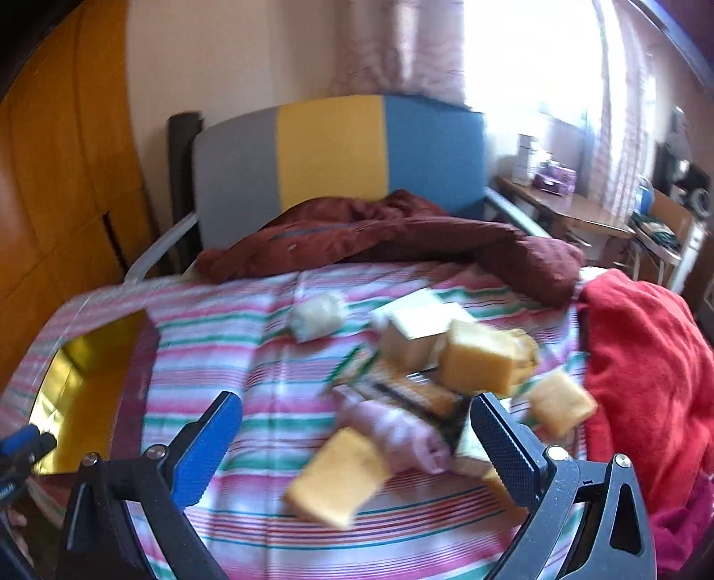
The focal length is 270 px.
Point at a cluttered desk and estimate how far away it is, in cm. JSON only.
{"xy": [576, 210], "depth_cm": 75.9}
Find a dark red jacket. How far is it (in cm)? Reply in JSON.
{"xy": [393, 241], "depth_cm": 46.6}
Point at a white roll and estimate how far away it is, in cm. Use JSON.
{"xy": [317, 315], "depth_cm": 33.0}
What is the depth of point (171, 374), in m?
0.308
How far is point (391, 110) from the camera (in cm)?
76.1
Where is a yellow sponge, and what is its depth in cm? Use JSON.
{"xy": [337, 478], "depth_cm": 17.3}
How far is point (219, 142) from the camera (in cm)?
81.2
